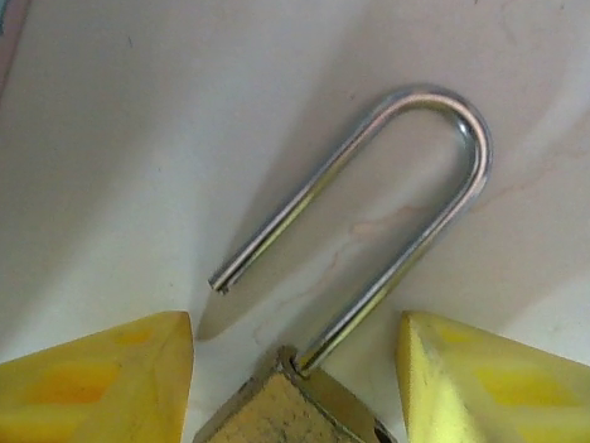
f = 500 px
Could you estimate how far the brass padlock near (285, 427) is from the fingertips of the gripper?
0.015 m

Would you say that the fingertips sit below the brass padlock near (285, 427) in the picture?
no

